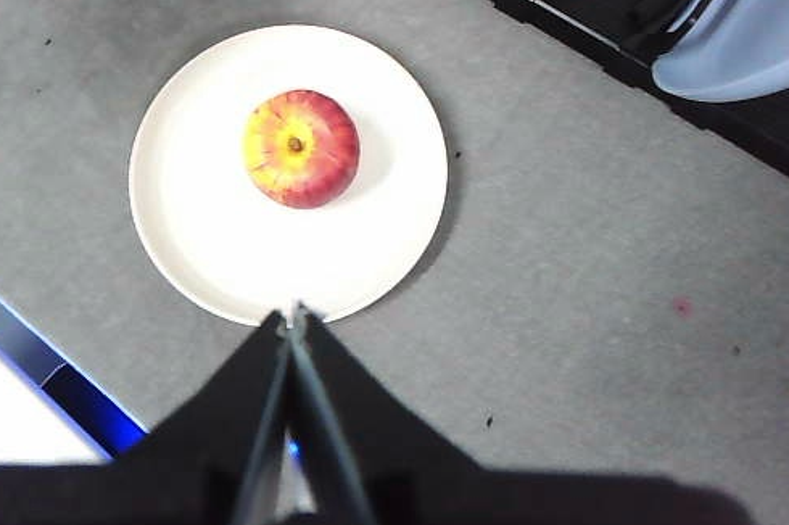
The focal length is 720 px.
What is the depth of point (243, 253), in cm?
45.5
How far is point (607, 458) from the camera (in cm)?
41.0
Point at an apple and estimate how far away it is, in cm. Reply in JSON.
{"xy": [298, 136], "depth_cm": 42.3}
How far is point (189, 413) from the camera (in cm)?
9.1
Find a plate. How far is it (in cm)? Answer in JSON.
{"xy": [242, 253], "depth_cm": 45.5}
